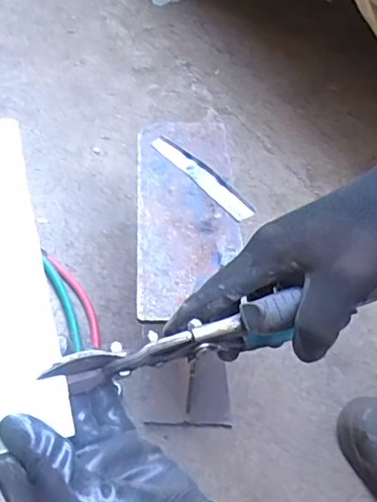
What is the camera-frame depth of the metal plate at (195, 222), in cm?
63.9
